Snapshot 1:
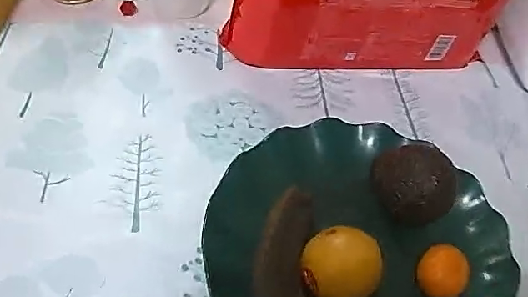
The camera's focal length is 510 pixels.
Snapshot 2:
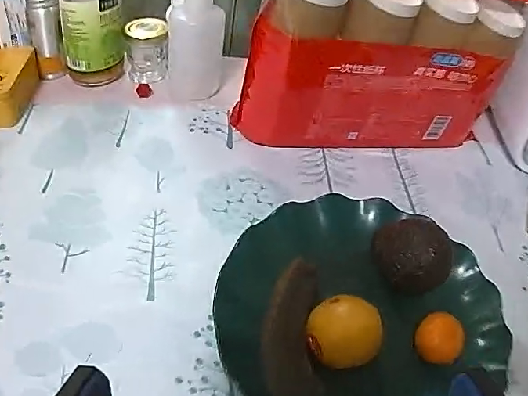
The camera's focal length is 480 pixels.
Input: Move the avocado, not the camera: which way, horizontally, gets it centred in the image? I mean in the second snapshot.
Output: left
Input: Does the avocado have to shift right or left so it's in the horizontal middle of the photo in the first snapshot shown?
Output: left
